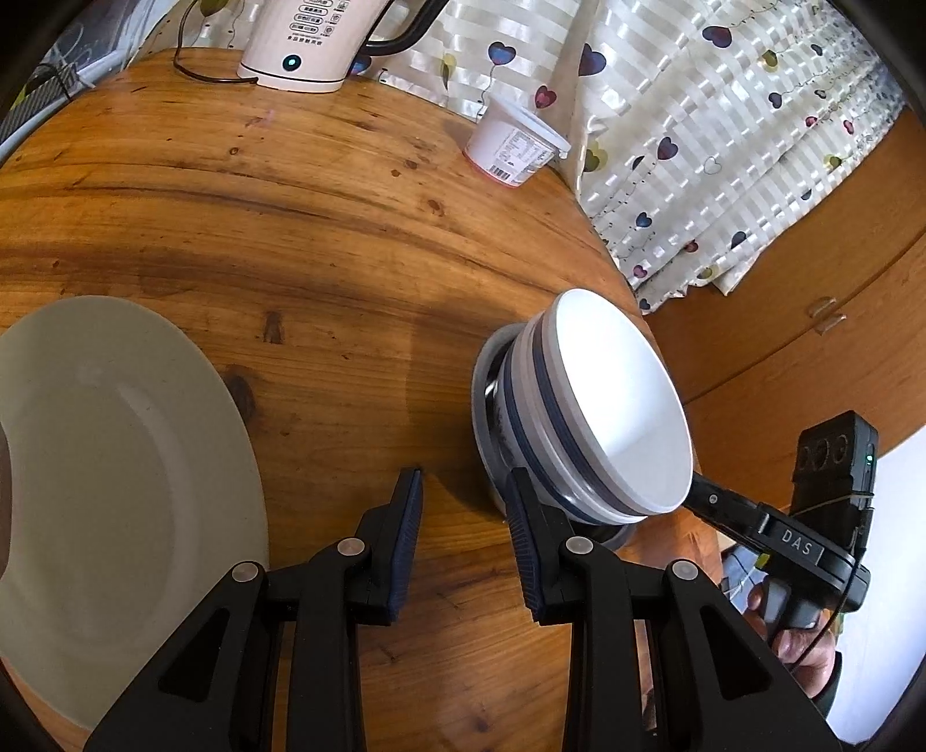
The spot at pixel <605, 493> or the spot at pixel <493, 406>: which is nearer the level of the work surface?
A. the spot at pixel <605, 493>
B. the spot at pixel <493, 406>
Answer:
B.
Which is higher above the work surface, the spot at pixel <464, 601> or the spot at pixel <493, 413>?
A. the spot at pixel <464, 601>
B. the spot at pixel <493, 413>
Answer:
B.
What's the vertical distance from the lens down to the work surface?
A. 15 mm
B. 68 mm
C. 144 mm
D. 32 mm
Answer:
C.
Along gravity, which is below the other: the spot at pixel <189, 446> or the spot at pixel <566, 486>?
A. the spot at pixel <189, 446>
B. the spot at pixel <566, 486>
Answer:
A.
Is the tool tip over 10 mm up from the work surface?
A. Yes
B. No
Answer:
A.
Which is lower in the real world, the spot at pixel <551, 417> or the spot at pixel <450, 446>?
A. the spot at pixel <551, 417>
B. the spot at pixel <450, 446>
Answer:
B.
